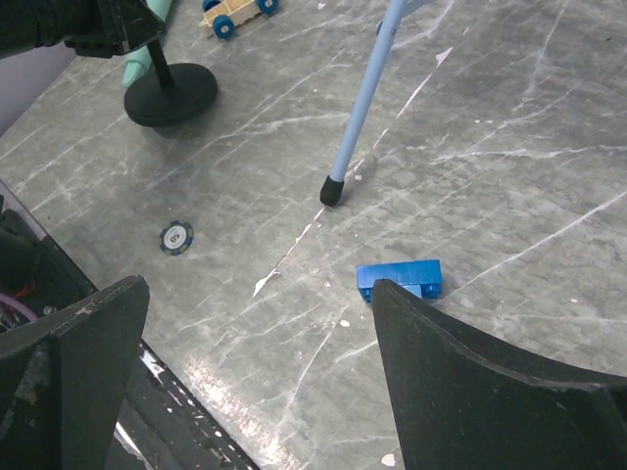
The poker chip at [176, 237] is to the right of the end effector, true? Return a boolean.
=> False
how much further does the gripper need to advance to be level with the poker chip at [176, 237]
Round it.
=> 0.21 m in the pointing direction.
